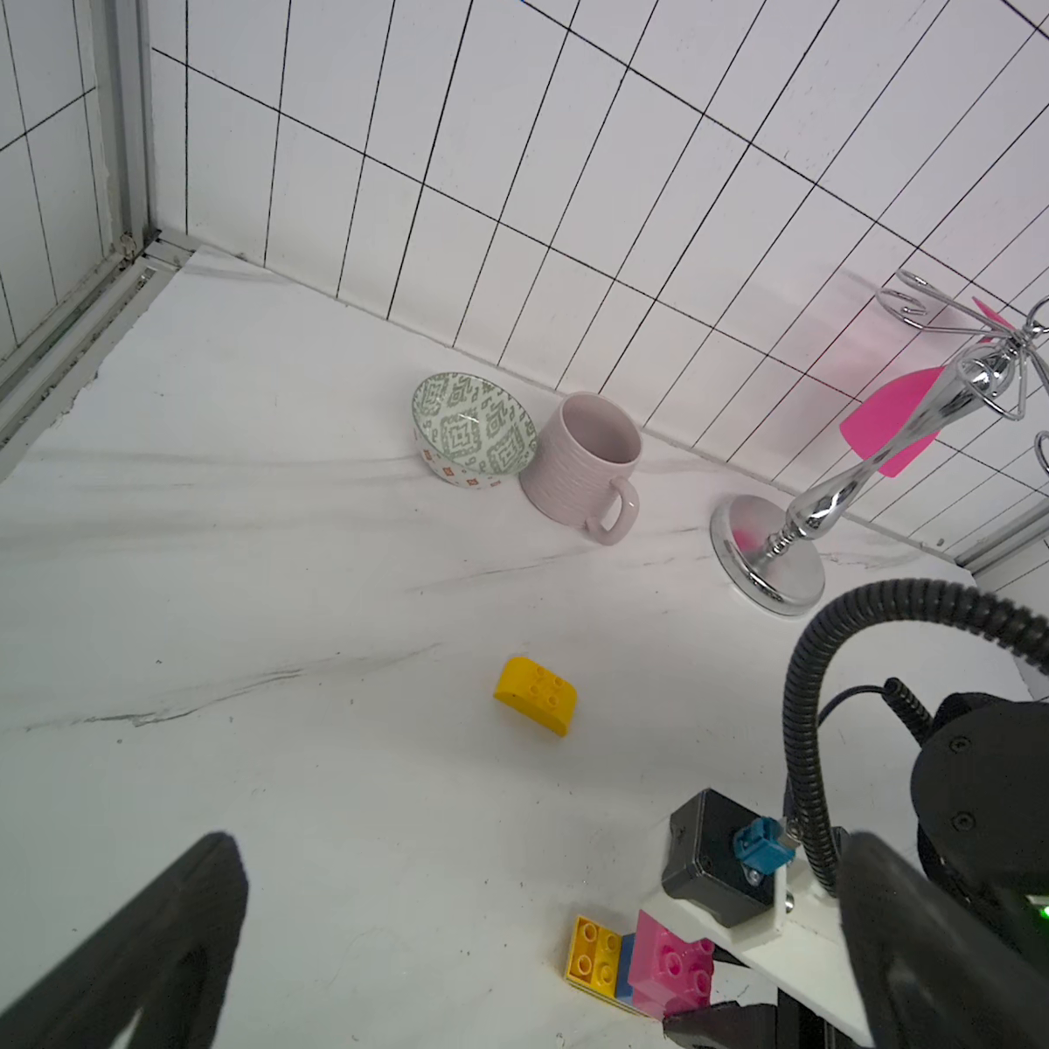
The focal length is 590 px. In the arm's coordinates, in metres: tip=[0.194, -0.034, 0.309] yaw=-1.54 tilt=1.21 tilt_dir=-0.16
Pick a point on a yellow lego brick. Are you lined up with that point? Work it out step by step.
Yellow lego brick: pixel (531, 690)
Spot straight below the gripper: (276, 999)
Gap right in the picture: about 0.135 m
Gap up in the picture: about 0.175 m
Picture right, in the arm's axes = (cos(yaw), sin(yaw)) = (cos(-1.54), sin(-1.54)) = (0.031, -1.000)
Picture up, in the arm's axes = (-sin(yaw), cos(yaw)) = (1.000, 0.031)
Move = gap right * picture right + gap up * picture up = 0.135 * (0.031, -1.000) + 0.175 * (1.000, 0.031) = (0.179, -0.130) m
New position = tip + move = (0.194, -0.034) + (0.179, -0.130) = (0.373, -0.164) m
Distance to move = sqrt(0.179^2 + (-0.130)^2) = 0.221 m
Lined up (within 0.02 m)? 0.221 >= 0.02, so no
